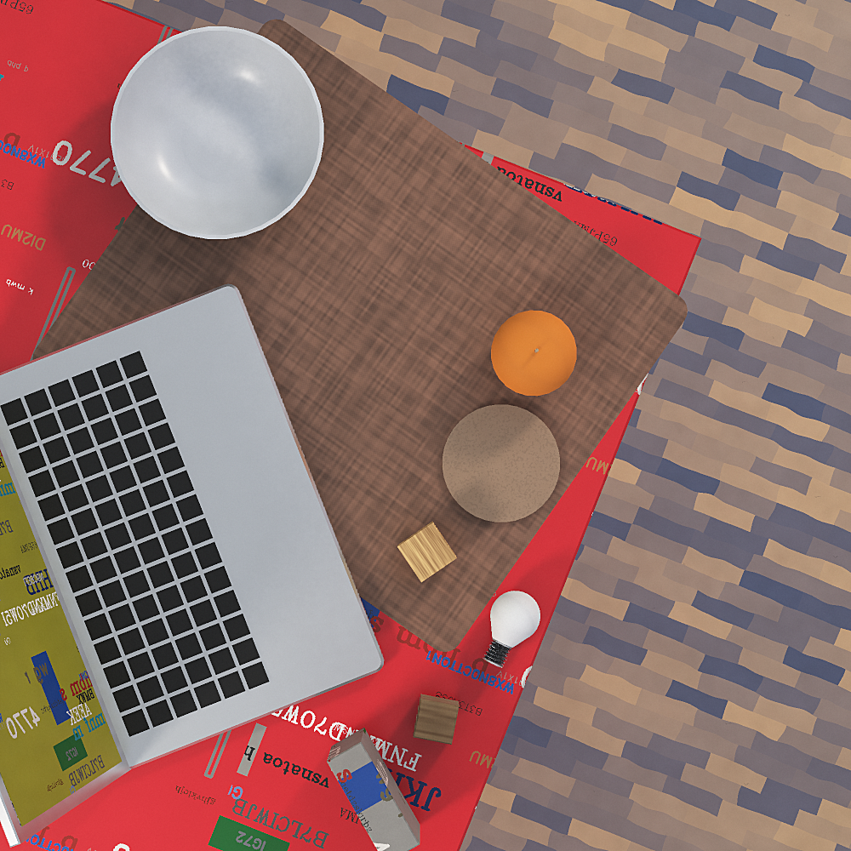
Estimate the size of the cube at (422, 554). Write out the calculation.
Actual span ≈ 3.2 cm
Edges: (408, 564), (444, 539)
Span in pixels = √((444 − 408)² + (564 − 539)²) = 44 px
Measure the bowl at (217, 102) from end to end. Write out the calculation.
Actual span ≈ 15.4 cm
Edges: (217, 26), (217, 238)
Span in pixels = 238 − 26 = 212 px
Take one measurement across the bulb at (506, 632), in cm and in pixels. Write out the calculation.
Actual span ≈ 5.8 cm
Edges: (491, 663), (526, 593)
Span in pixels = √((526 − 491)² + (663 − 593)²) = 78 px
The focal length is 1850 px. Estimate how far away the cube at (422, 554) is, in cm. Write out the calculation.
Depth = focal length × actual span / span in pixels = 1850 × 3.2 / 44 = 134.5 cm
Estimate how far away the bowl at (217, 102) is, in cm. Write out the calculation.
Depth = focal length × actual span / span in pixels = 1850 × 15.4 / 212 = 134.4 cm
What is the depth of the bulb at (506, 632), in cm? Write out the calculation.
Depth = focal length × actual span / span in pixels = 1850 × 5.8 / 78 = 137.6 cm
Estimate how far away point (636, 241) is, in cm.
138.2
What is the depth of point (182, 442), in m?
1.367
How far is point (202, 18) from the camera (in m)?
2.247
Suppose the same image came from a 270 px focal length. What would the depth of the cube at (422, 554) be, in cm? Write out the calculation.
Depth = focal length × actual span / span in pixels = 270 × 3.2 / 44 = 19.6 cm
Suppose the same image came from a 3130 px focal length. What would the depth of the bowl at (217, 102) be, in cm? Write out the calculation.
Depth = focal length × actual span / span in pixels = 3130 × 15.4 / 212 = 227.4 cm
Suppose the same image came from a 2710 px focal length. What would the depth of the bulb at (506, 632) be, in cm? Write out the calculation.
Depth = focal length × actual span / span in pixels = 2710 × 5.8 / 78 = 201.5 cm
